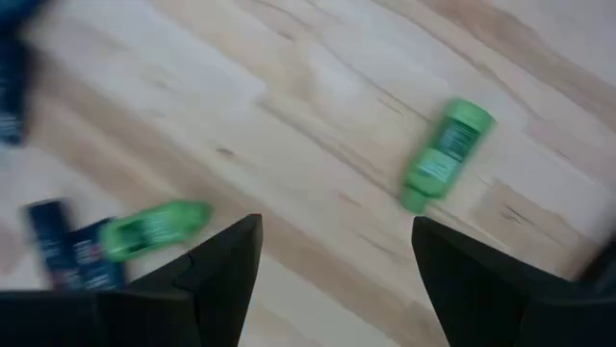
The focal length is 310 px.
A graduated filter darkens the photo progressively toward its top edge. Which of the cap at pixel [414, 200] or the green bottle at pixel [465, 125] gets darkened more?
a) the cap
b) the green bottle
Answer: b)
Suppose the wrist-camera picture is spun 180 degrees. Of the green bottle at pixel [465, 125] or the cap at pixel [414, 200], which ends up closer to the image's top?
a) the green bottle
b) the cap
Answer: b)
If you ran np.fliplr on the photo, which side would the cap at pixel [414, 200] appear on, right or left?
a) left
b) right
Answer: a)
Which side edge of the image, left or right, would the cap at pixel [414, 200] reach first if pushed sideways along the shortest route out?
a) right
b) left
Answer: a)
